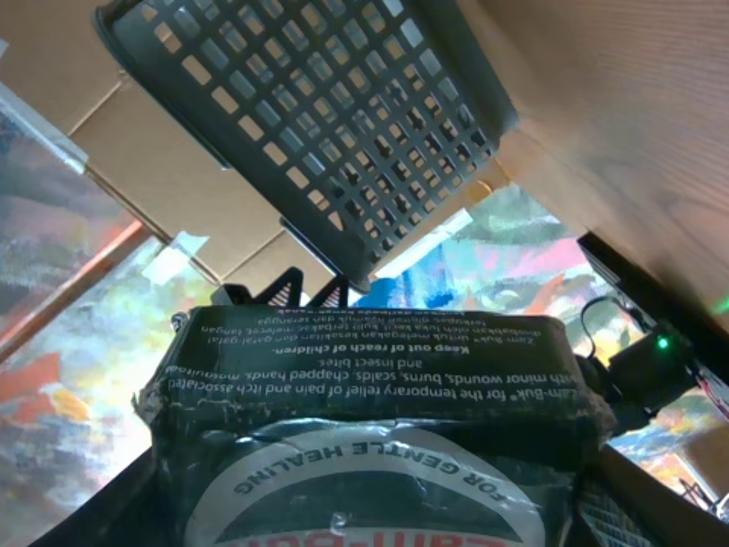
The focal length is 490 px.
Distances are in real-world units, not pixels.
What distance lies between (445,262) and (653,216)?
756 mm

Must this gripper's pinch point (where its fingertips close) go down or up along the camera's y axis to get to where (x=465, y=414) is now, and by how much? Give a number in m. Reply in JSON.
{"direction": "up", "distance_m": 0.017}

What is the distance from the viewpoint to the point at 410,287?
118.0 cm

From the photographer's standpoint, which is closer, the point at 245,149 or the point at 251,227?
the point at 245,149

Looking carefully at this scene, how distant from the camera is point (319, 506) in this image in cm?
6.6

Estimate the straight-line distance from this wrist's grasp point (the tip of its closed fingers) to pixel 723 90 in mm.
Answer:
233

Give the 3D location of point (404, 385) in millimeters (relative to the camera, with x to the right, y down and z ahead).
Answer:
(5, 15, 65)

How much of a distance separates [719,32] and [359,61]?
344 millimetres

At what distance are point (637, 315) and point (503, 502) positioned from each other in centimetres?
57.0

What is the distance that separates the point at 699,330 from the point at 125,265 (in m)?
0.976

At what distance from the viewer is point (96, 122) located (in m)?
0.853

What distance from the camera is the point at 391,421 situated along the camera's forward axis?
0.201 feet

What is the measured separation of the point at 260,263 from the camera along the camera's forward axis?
1.035 metres

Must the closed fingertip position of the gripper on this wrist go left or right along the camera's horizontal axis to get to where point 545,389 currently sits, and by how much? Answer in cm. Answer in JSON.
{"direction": "right", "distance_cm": 2.6}

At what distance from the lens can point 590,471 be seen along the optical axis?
6.7cm

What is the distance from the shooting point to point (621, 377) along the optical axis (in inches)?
19.93

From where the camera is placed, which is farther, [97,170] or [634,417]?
[97,170]

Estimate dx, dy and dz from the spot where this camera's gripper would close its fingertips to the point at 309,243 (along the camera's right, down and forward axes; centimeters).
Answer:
(-6.2, -6.9, 47.6)

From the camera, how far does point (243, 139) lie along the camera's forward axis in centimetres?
49.8

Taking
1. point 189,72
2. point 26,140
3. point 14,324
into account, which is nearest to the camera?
point 189,72

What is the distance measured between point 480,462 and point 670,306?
540 mm

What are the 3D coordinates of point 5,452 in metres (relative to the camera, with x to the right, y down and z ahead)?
(-0.912, 0.453, 1.219)

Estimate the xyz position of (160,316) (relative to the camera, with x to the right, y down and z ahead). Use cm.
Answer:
(-45.1, 9.5, 107.5)

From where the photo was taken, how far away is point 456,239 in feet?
3.693

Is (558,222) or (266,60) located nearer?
(266,60)

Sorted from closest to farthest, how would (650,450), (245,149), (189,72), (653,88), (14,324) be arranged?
(653,88) < (189,72) < (245,149) < (14,324) < (650,450)

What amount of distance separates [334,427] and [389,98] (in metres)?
0.500
